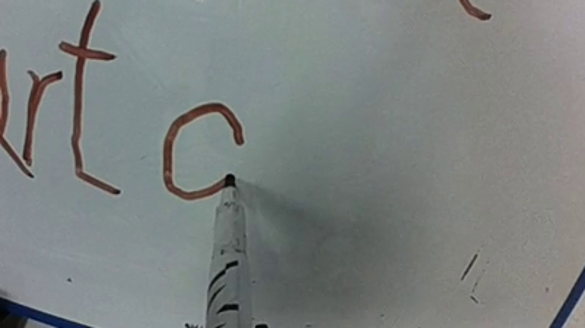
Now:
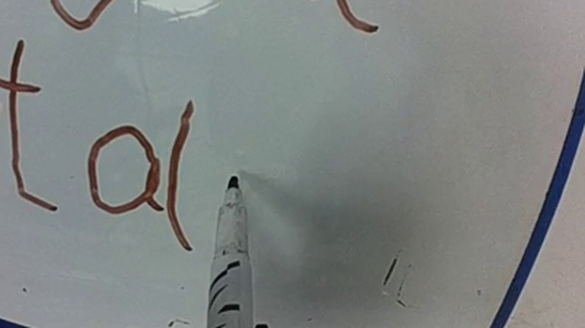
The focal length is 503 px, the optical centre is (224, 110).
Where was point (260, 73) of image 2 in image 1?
[369, 54]
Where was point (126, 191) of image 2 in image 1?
[205, 176]
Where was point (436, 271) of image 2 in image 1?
[512, 267]
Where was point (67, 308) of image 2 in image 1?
[118, 300]
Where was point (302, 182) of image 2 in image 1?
[398, 172]
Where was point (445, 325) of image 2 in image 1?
[510, 322]
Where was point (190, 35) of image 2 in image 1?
[298, 7]
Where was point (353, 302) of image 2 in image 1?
[428, 297]
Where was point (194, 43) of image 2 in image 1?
[302, 16]
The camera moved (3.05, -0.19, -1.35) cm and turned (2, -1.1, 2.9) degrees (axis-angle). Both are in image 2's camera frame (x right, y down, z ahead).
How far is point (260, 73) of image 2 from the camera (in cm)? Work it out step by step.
Same point in image 1: (369, 54)
Lens distortion: small
With the camera's turn undone = (369, 54) rotated by (-2, 1.1, -2.9) degrees = (376, 64)
Disparity in x = 376 − 260 = 116 px
Pixels from centre = 376 − 224 = 152 px
Depth = (focal length × move right − pixels from centre × move ahead) ÷ disparity = (503 × 3.05 − 152 × (-1.35)) ÷ 116 = (1534.15 − (-205.2)) ÷ 116 = 1739.35 ÷ 116 = 15.0 cm
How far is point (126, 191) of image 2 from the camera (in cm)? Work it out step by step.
Same point in image 1: (205, 176)
Lens distortion: small
With the camera's turn undone = (205, 176) rotated by (-2, 1.1, -2.9) degrees = (218, 195)
Disparity in x = 218 − 126 = 92 px
Pixels from centre = 218 − 224 = -6 px
Depth = (focal length × move right − pixels from centre × move ahead) ÷ disparity = (503 × 3.05 − (-6) × (-1.35)) ÷ 92 = (1534.15 − 8.1) ÷ 92 = 1526.05 ÷ 92 = 16.6 cm
